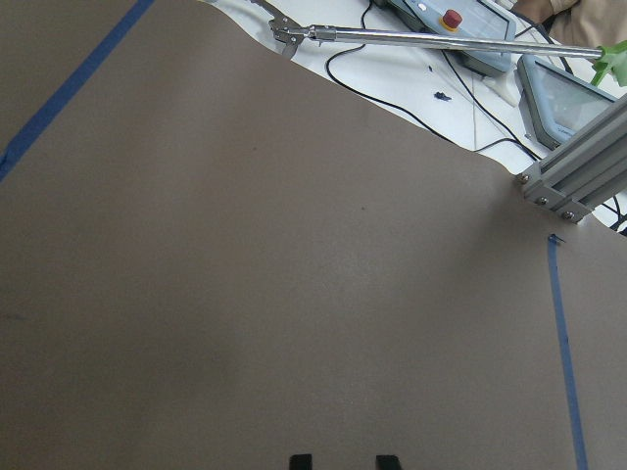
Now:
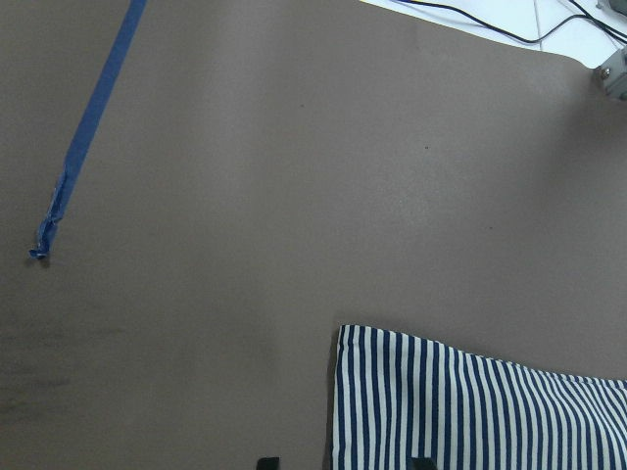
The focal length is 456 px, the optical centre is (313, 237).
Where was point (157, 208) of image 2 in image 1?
[91, 208]
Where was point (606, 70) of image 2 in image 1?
[526, 177]
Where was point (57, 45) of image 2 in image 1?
[30, 46]
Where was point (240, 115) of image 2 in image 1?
[194, 143]
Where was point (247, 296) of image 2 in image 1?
[164, 308]
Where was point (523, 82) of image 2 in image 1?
[455, 173]
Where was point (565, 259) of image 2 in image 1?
[477, 331]
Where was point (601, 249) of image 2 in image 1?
[510, 327]
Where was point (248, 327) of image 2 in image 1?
[159, 339]
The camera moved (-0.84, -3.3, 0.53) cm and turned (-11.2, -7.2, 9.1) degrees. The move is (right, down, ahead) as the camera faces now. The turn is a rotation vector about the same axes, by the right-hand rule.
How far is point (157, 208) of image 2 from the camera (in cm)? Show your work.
In image 1: (91, 208)
Lens distortion: small
With the camera's turn undone = (91, 208) rotated by (11.2, 7.2, -9.1) degrees = (145, 151)
Shift in y = 151 − 208 = -57 px
Pixels from centre = 151 − 237 = -86 px
Depth = (focal length × move down − pixels from centre × move ahead) ÷ shift = (456 × (-3.3) − (-86) × 0.53) ÷ (-57) = (-1504.8 − (-45.58)) ÷ (-57) = -1459.22 ÷ (-57) = 25.6 cm
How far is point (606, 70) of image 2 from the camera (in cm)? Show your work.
In image 1: (526, 177)
Lens distortion: small
With the camera's turn undone = (526, 177) rotated by (11.2, 7.2, -9.1) degrees = (594, 32)
Shift in y = 32 − 70 = -38 px
Pixels from centre = 32 − 237 = -205 px
Depth = (focal length × move down − pixels from centre × move ahead) ÷ shift = (456 × (-3.3) − (-205) × 0.53) ÷ (-38) = (-1504.8 − (-108.65)) ÷ (-38) = -1396.15 ÷ (-38) = 36.7 cm
